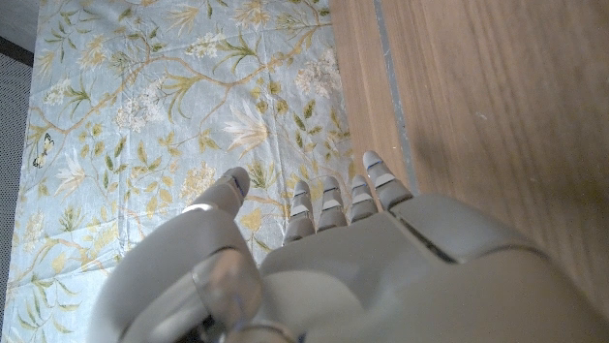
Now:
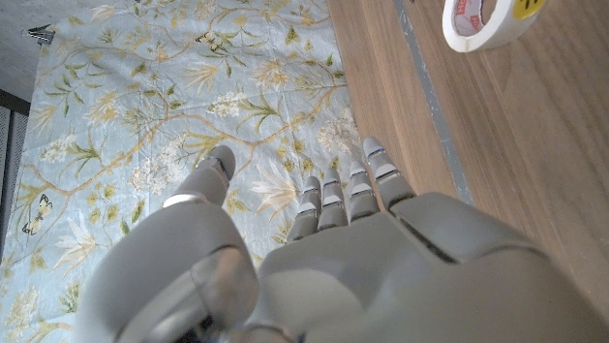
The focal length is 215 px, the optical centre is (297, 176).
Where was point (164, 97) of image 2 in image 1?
[146, 40]
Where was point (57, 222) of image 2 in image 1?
[57, 157]
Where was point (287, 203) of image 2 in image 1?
[257, 144]
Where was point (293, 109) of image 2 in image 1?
[272, 49]
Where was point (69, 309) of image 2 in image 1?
[65, 228]
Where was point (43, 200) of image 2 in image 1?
[46, 138]
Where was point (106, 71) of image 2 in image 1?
[96, 16]
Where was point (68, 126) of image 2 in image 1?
[64, 71]
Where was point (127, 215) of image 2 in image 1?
[110, 150]
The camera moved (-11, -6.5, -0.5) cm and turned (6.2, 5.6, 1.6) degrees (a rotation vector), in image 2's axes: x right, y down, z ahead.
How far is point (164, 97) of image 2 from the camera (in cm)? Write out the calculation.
Match in image 1: (146, 40)
Lens distortion: small, but non-square pixels can throw off triangulation
Estimated depth ≈ 55.7 cm
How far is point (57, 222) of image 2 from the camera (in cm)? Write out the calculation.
Match in image 1: (57, 157)
Lens distortion: small
Corrected for the turn = (57, 157) rotated by (-6.2, -5.6, -1.6) degrees = (4, 187)
Shift in x = 4 - 57 = -53 px
Pixels from centre = 4 - 297 = -293 px
Depth = (focal length * move right - pixels from centre * move ahead) / shift = (215 * (-11) - (-293) * (-0.5)) / (-53) = (-2365 - 146.5) / (-53) = -2511.5 / (-53) = 47.4 cm
